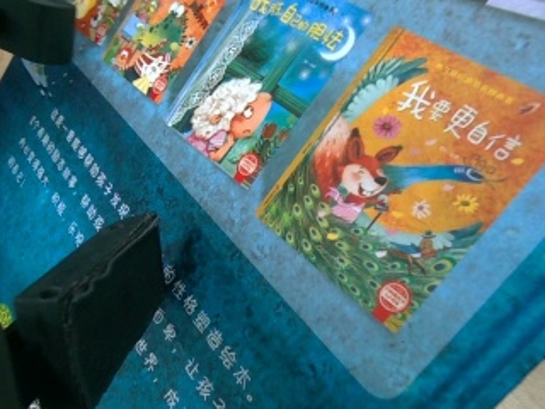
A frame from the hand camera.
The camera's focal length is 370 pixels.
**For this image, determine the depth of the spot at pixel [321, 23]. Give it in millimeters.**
97 millimeters

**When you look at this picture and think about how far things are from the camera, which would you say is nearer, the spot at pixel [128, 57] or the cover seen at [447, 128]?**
the cover seen at [447, 128]

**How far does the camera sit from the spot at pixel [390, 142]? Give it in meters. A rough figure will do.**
0.08 meters

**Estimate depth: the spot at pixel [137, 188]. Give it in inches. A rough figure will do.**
4 inches

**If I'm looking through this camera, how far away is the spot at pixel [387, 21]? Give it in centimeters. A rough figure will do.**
9 centimeters

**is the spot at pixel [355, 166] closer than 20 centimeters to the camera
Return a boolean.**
true

